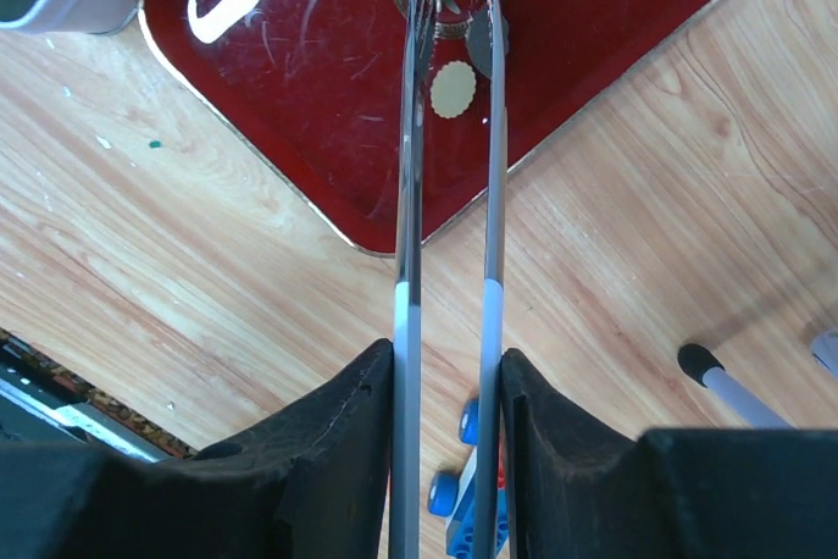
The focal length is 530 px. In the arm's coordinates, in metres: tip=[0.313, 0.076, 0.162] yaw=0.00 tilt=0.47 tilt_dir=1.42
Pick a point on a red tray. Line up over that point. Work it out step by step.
Red tray: at (295, 76)
Going straight down, the gripper lands at: (440, 219)
Error right in the image ≈ -0.067 m
Error up in the image ≈ 0.071 m
Image right, in the arm's axes = (cos(yaw), sin(yaw)) = (cos(0.00), sin(0.00)) = (1.000, 0.000)
Image up, in the arm's axes = (-sin(yaw), cos(yaw)) = (0.000, 1.000)
Move = error right × image right + error up × image up = -0.067 × (1.000, 0.000) + 0.071 × (0.000, 1.000) = (-0.067, 0.071) m
New position = tip + move = (0.313, 0.076) + (-0.067, 0.071) = (0.246, 0.147) m
Distance to move = √((-0.067)² + 0.071²) = 0.098 m
Already lined up (within 0.02 m)? 0.098 ≥ 0.02, so no
